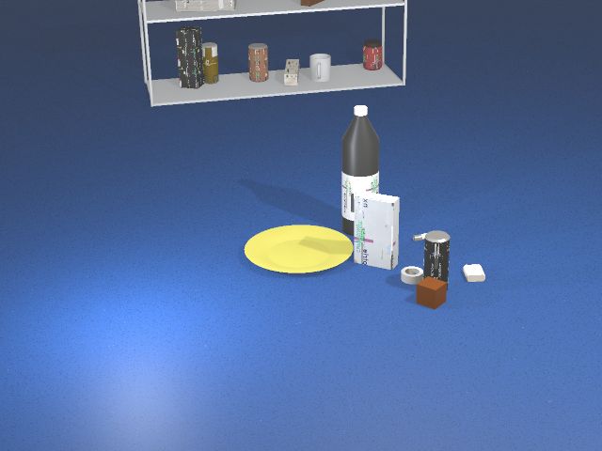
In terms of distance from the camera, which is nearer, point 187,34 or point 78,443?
point 78,443

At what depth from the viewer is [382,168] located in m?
2.938

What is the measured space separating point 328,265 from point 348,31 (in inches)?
82.45

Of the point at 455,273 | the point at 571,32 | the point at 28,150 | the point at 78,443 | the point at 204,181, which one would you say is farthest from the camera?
the point at 571,32

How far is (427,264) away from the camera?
7.377 feet

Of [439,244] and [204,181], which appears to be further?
[204,181]

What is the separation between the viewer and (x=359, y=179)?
2485mm

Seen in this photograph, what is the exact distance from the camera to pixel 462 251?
97.05 inches

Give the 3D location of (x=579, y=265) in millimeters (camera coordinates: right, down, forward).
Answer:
(628, 90, 2390)

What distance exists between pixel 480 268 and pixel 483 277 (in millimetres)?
30

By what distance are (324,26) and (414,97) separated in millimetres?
980

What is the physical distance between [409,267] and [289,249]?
0.982 feet

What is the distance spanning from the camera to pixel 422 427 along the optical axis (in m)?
1.846

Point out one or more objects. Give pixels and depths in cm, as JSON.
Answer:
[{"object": "block", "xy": [431, 292], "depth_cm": 221.0}, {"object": "box", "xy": [376, 229], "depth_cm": 236.1}]

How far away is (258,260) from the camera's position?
241.0 centimetres

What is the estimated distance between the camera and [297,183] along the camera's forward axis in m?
2.852

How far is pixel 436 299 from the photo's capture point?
221.4cm

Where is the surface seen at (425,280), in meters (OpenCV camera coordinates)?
(0.263, 0.116, 2.239)
